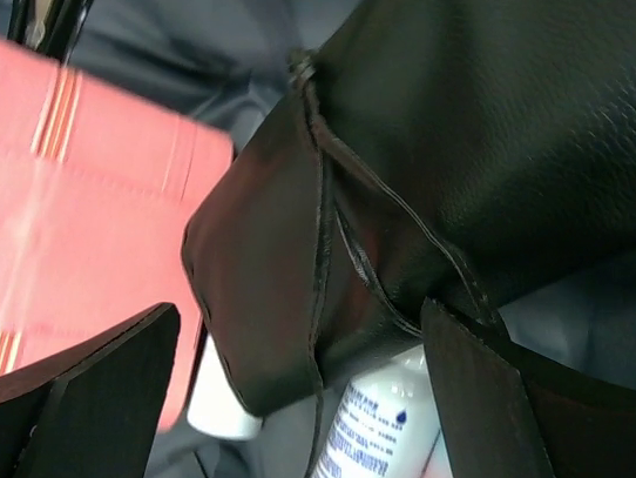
Query: Tell me how far into the scene the black pouch at (x=442, y=154) sits, measured from the camera. Roughly is fine.
Result: 12 centimeters
Query: How far is the spot at (x=319, y=217) from where the picture was taken? Roughly is fine.
Result: 16 centimeters
Query: Tell me the distance from the camera to the spot at (x=89, y=166). Roughly is fine.
Result: 23 centimeters
Query: Report the depth value at the spot at (x=425, y=376). Roughly is fine.
Result: 19 centimeters
Query: Estimate how far from the lens the spot at (x=439, y=85) is. Roughly is fine.
Result: 12 centimeters
Query: What's the z-distance of the spot at (x=21, y=410) from the camera? Roughly is fine.
Result: 7 centimeters
Query: Is the spot at (x=452, y=439) more in the foreground than the spot at (x=92, y=281)?
Result: yes
